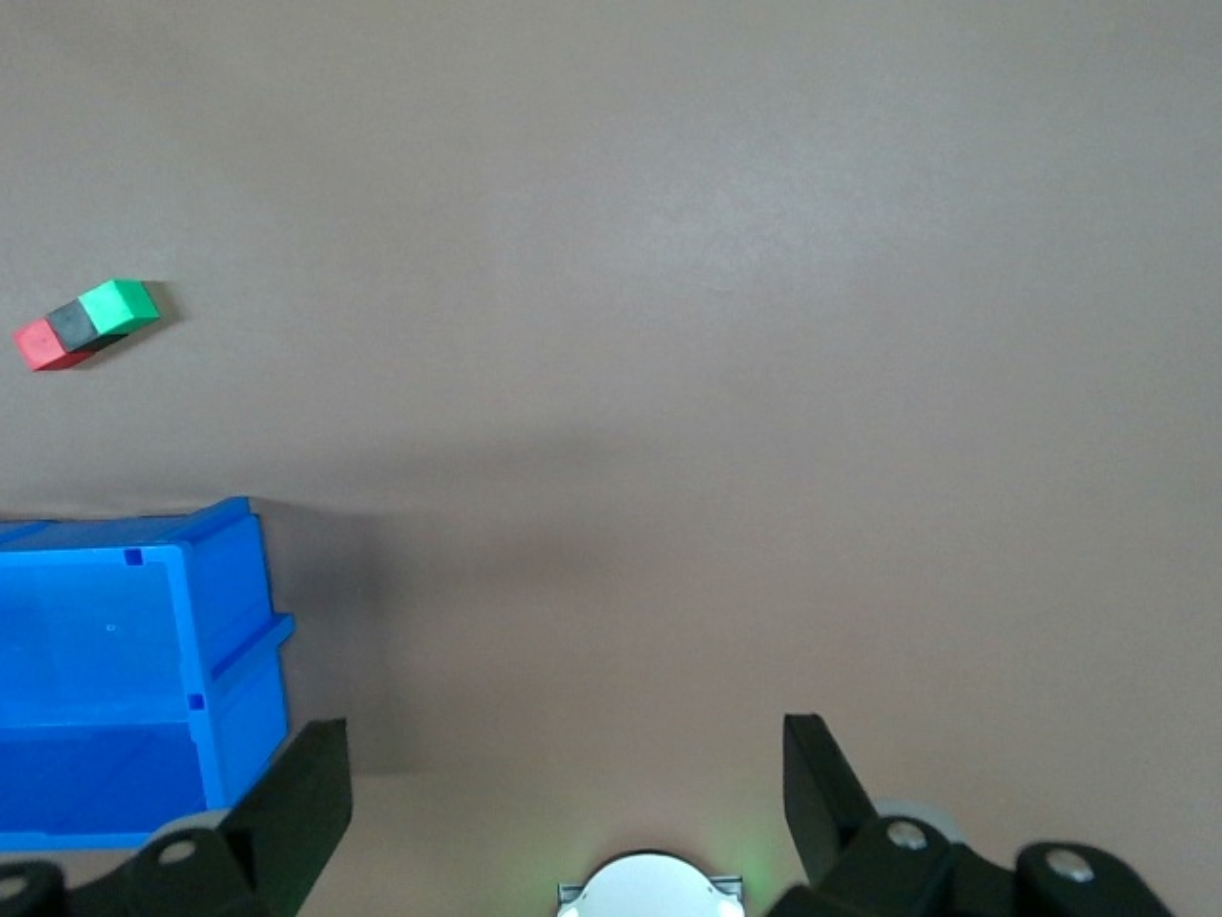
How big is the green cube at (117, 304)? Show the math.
Actual span ~ 4.1 cm
Edges: (106, 284), (132, 330)
Apparent span = sqrt((132 - 106)**2 + (330 - 284)**2) = 53 px
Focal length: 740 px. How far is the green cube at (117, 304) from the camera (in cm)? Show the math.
Distance from the camera = focal length * actual span / apparent span = 740 * 4.1 / 53 = 57.2 cm
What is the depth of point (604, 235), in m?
0.622
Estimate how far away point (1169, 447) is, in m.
0.639
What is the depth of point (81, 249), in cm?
63.8
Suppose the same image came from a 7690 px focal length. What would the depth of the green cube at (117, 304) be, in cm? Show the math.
Distance from the camera = focal length * actual span / apparent span = 7690 * 4.1 / 53 = 594.9 cm
